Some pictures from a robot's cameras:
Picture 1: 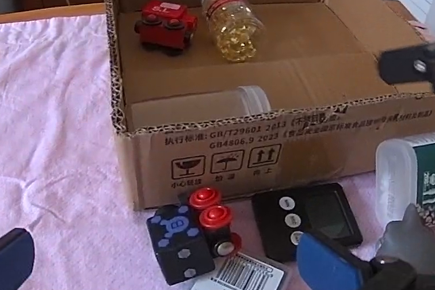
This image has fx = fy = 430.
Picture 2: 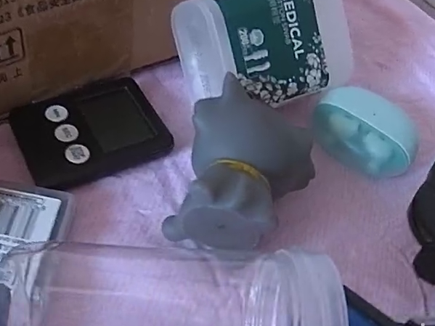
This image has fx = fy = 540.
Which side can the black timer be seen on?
left

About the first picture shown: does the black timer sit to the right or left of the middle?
right

